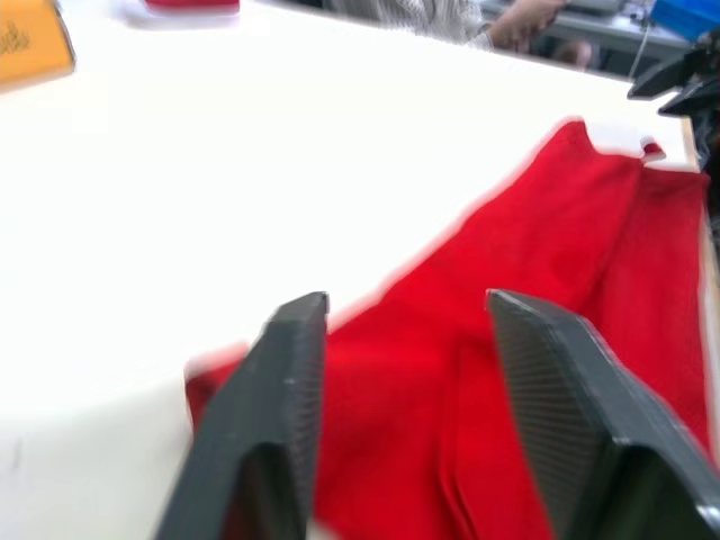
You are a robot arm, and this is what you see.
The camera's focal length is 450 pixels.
For this image, is the camera closer to point <433, 494> or not, when compared with point <457, 19>? yep
So how much further back is point <479, 33> than point <269, 375>, then? Report lengths in inches. Just the number. 34.3
Can you tell me which is farther away, point <644, 188> or point <658, 415>? point <644, 188>
I want to know how far point <449, 21> is from the camera. Report lengths in inches. Just the number. 35.8
Length of the straight line joining point <457, 19> and point <269, 375>? Report lengths in inches. Just the number. 40.1
From point <658, 415>, how far is point <433, 494>? Report lengths in inches. Just the number. 4.0
